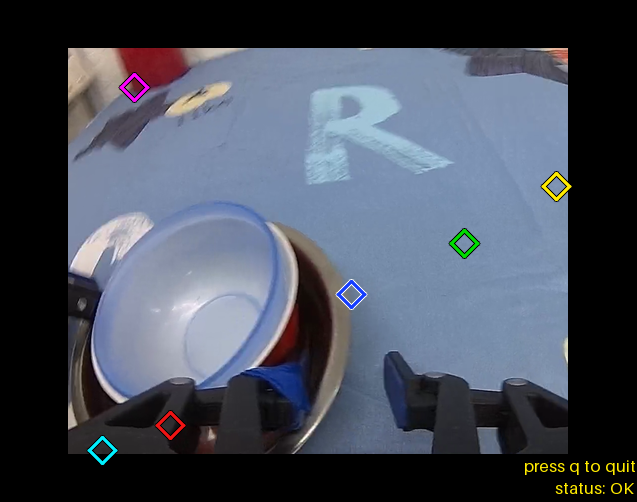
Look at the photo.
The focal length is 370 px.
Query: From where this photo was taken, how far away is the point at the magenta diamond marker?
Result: 68.3 centimeters
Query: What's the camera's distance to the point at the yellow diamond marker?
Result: 23.9 centimeters
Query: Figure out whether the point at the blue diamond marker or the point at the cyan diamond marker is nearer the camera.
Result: the point at the cyan diamond marker
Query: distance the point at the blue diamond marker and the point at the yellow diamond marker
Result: 17.9 centimeters
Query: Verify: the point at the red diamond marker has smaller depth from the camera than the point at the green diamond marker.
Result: yes
